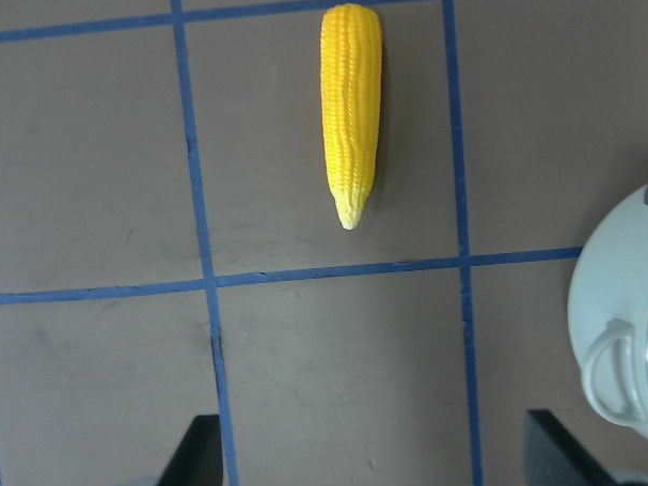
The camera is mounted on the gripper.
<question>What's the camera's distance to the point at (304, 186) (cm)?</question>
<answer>Around 45.4 centimeters.</answer>
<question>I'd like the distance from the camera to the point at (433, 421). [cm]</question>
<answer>The depth is 47.4 centimeters.</answer>
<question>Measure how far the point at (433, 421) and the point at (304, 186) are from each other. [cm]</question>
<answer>Close to 25.6 centimeters.</answer>
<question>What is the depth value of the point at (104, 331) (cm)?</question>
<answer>I'd say 47.6 centimeters.</answer>
